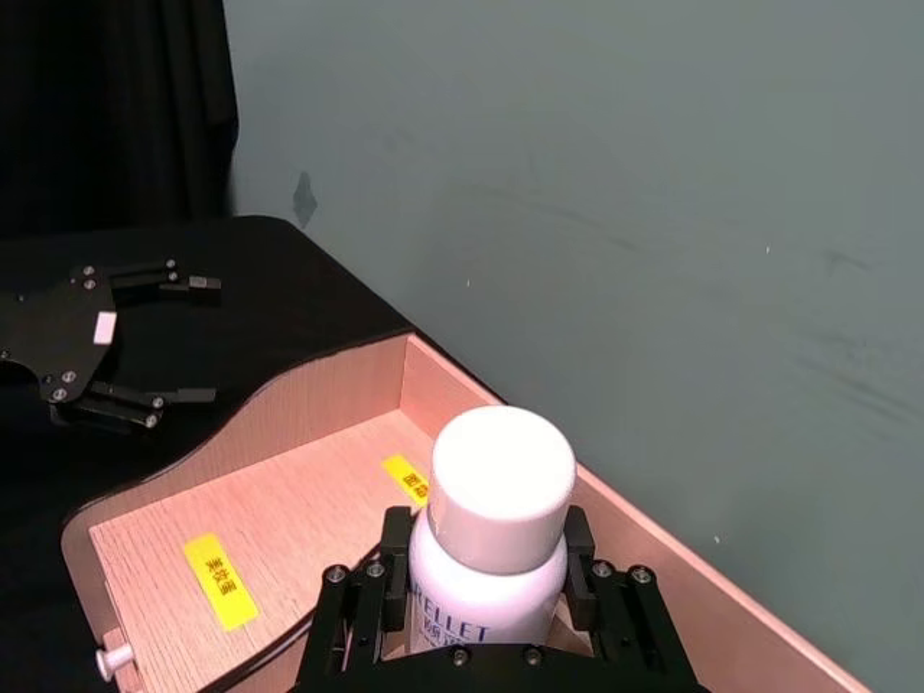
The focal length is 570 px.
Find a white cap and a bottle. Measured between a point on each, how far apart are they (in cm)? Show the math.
White cap: pixel (501, 482), depth ≈ 12.9 cm
Bottle: pixel (488, 552), depth ≈ 12.8 cm
Difference in the image plane ≈ 1.6 cm
Depth difference = 12.9 - 12.8 = 0.1 cm
Straight-line distance = √(difference in the image plane² + depth difference²) = √(1.6² + 0.1²) = 1.6 cm
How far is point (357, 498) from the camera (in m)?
0.291
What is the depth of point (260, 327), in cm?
57.0
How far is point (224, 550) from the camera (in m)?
0.254
